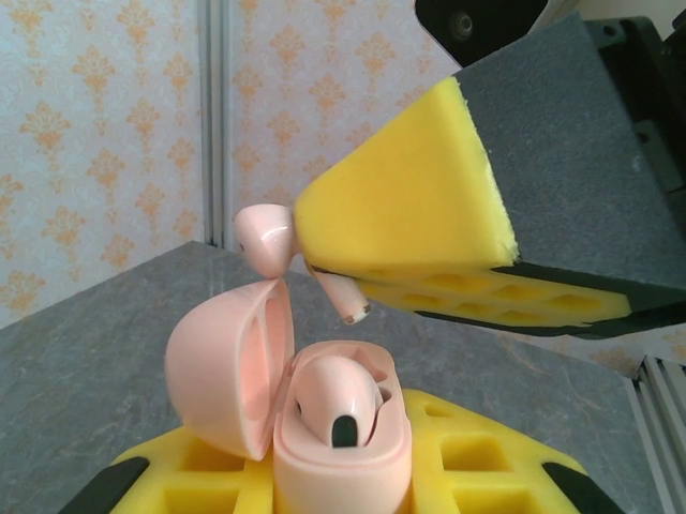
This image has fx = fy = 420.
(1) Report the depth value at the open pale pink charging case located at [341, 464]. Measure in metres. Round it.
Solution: I'd estimate 0.05 metres.
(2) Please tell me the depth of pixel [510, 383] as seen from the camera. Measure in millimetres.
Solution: Roughly 504 millimetres from the viewpoint.
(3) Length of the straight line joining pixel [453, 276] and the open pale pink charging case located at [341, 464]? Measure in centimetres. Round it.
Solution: They're about 4 centimetres apart.
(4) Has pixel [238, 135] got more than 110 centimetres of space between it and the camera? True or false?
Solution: False
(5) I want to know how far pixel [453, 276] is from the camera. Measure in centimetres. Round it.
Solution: Roughly 8 centimetres from the viewpoint.
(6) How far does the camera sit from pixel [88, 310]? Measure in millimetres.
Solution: 545 millimetres or so.
